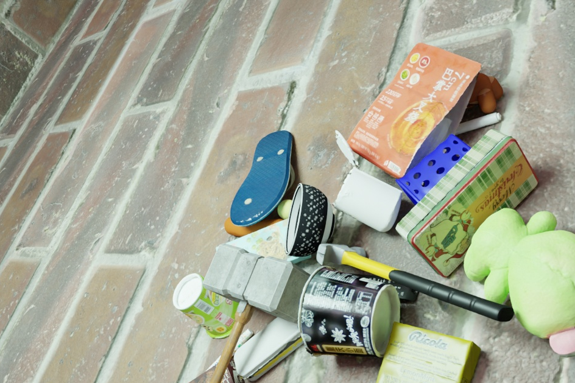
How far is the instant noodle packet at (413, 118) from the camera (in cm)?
94.3
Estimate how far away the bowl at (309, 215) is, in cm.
92.0
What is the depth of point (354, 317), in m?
0.76
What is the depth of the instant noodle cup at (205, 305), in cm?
102.0
